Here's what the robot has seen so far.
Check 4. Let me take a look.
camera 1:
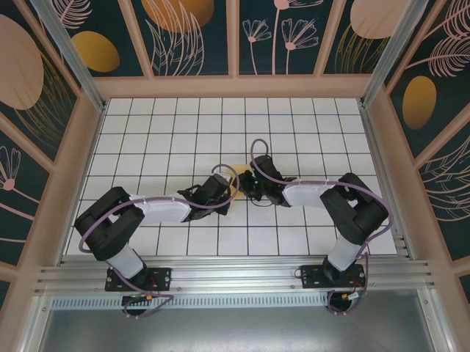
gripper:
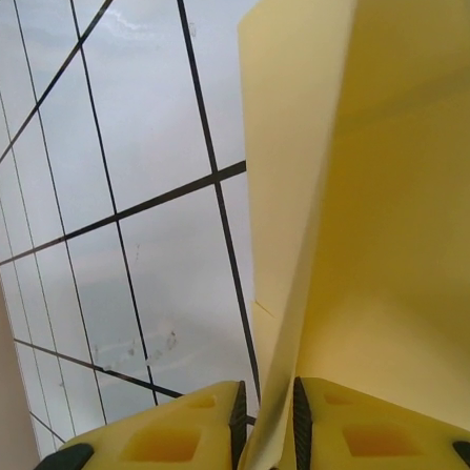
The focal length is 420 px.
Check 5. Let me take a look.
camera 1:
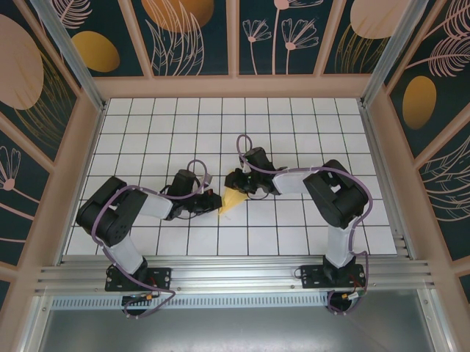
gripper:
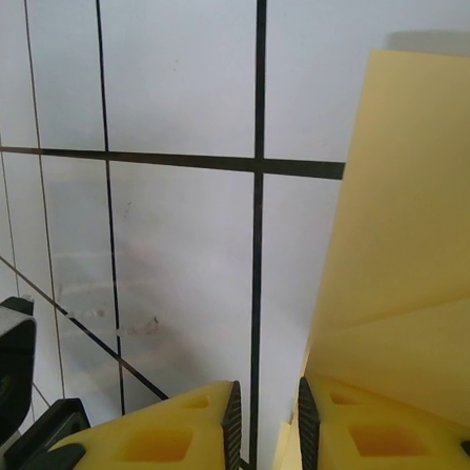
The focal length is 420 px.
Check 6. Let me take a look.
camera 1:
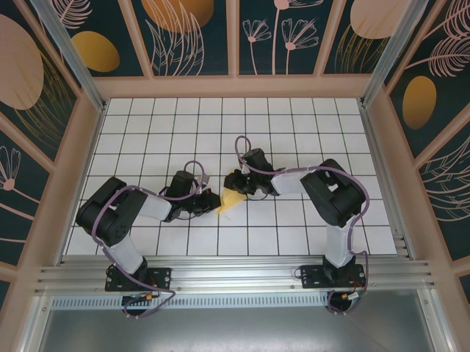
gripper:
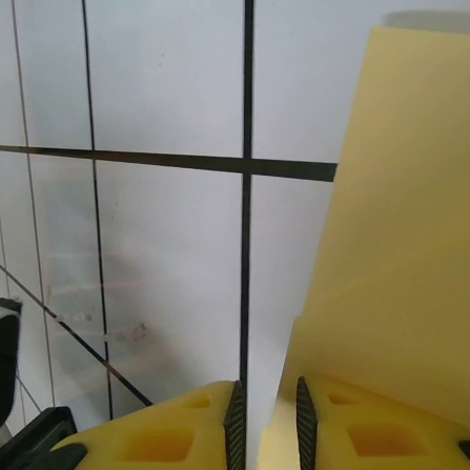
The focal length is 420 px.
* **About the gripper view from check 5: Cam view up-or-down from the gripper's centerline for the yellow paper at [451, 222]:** Up.
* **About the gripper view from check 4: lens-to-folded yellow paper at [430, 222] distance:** 100 mm.
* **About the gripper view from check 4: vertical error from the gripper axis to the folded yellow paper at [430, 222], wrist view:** Up by 33 mm.
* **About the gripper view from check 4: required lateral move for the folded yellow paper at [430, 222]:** Right.
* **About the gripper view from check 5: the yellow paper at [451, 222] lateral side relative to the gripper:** Right.
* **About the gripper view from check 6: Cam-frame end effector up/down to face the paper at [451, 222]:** Up.
